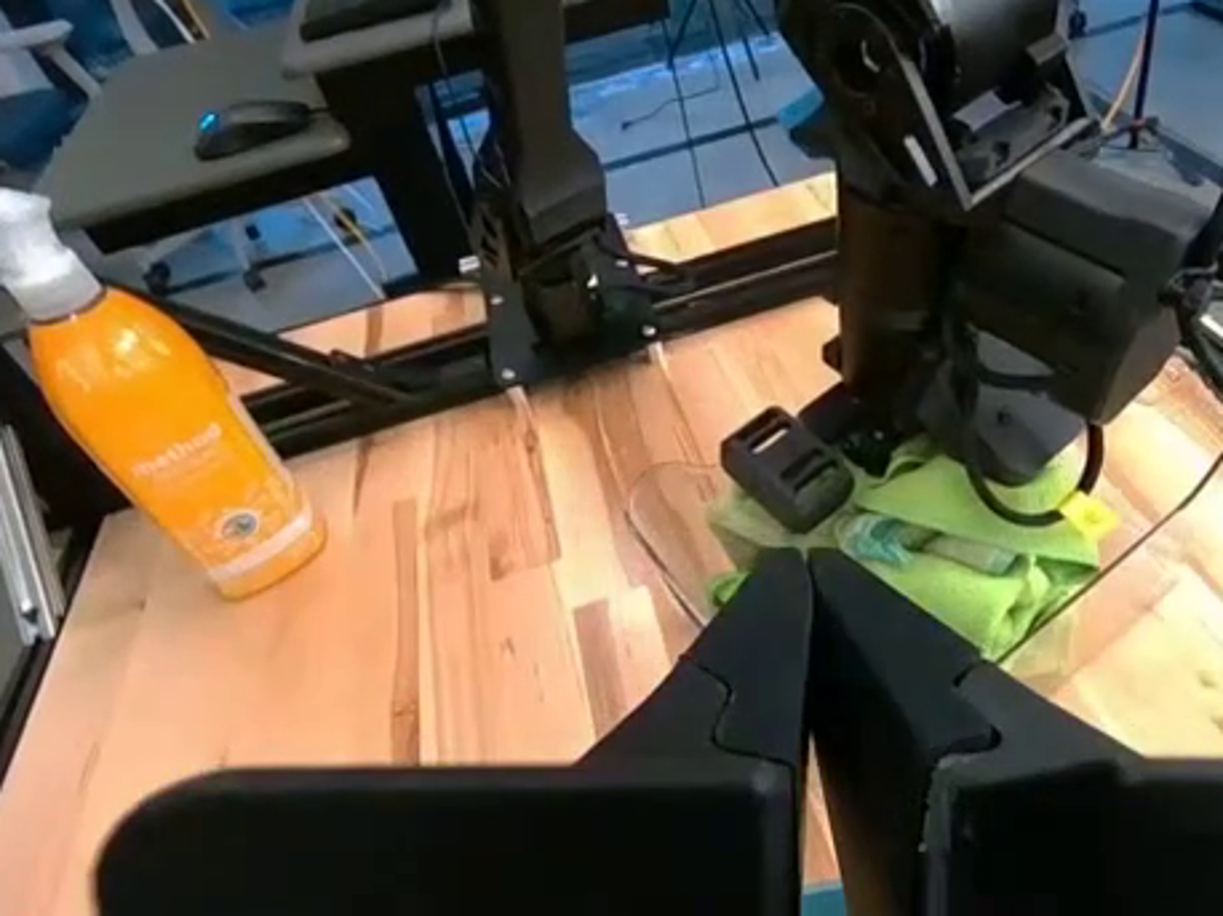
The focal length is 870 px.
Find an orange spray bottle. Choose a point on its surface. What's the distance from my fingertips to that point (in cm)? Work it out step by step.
Where the fingertips would meet: pixel (817, 582), depth ~ 10.9 cm
Orange spray bottle: pixel (156, 436), depth ~ 45.9 cm
Ahead = object depth - fingertip depth = 45.9 - 10.9 = 35.0 cm
Right of the fingertips ~ -31.8 cm
Down from the fingertips ~ -1.7 cm
Total distance = sqrt(ahead**2 + right**2 + down**2) = sqrt(35.0**2 + (-31.8)**2 + (-1.7)**2) = 47.3 cm
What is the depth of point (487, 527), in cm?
54.7
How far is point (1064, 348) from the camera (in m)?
0.276
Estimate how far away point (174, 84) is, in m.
1.181
